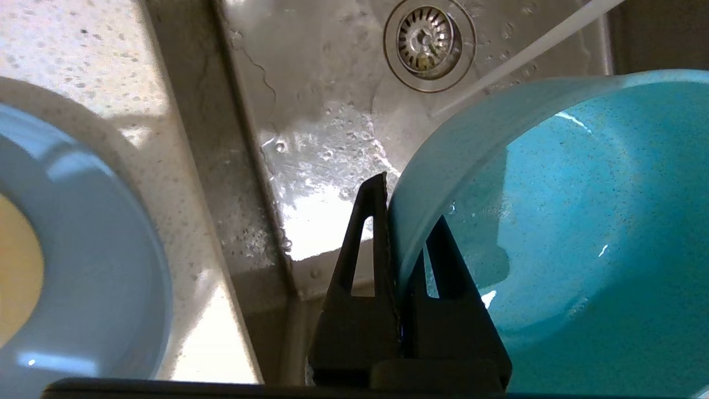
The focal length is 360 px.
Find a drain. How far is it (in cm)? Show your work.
Location: (429, 34)
Opposite edges: (384, 45), (474, 45)
Span in pixels = 474 - 384 = 90 px
True span ≈ 11.4 cm
Distance = focal length · true span / span in pixels = 360 · 11.4 / 90 = 45.6 cm
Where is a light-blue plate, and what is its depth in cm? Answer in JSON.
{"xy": [92, 334], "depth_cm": 19.5}
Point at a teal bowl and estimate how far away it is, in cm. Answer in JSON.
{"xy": [560, 172], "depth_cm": 13.4}
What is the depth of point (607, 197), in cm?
13.5
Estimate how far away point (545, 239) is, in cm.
14.3
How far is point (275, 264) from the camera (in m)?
0.400
